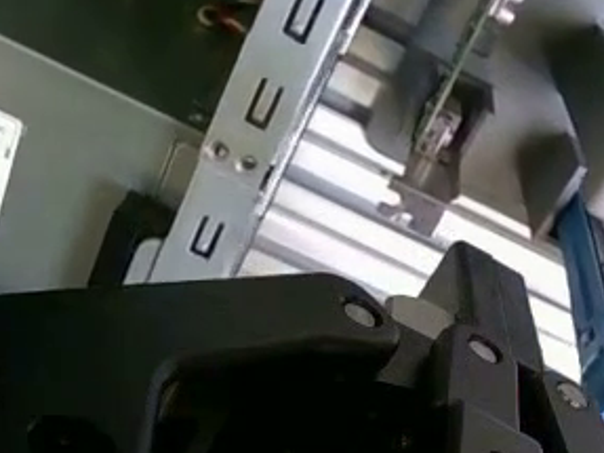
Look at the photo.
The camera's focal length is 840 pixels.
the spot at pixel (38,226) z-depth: 235 millimetres
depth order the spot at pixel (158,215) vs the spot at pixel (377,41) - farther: The spot at pixel (377,41)
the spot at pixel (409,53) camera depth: 352 millimetres
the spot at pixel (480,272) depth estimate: 148 millimetres
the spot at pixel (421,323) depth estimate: 129 millimetres
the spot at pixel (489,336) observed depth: 124 millimetres
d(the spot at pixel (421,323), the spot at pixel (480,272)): 24 millimetres
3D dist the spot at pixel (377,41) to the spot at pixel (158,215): 168 millimetres
